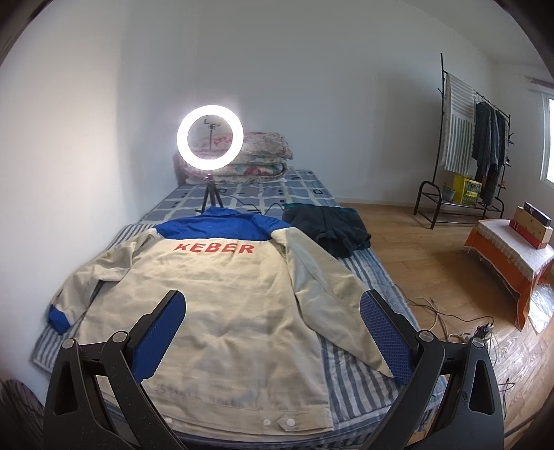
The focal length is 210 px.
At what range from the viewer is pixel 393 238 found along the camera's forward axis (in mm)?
1399

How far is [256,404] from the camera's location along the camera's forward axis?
0.256m

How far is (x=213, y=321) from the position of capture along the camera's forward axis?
41.0 centimetres

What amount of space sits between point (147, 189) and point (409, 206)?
243.8 centimetres

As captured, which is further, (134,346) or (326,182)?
(326,182)

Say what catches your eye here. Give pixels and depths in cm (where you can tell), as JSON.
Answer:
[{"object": "folded floral quilt", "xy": [256, 156], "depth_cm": 132.8}, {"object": "lit ring light", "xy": [210, 137]}, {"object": "dark garment", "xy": [329, 228], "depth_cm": 67.9}]

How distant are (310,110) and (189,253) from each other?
161.1 cm

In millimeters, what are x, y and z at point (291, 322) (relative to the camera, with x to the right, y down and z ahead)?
(42, 187, 403)

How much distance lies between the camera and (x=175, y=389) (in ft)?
0.846

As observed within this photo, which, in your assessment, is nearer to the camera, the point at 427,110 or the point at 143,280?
the point at 143,280

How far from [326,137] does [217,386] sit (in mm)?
1923

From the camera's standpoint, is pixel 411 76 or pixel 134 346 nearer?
pixel 134 346

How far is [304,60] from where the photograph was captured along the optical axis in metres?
1.405

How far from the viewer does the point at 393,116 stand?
1.603m

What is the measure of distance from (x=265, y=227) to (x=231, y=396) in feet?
1.718

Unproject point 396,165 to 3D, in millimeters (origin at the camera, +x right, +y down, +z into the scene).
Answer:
(1287, -657, 1837)

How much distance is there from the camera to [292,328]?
15.43 inches

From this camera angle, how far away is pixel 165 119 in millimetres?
1091
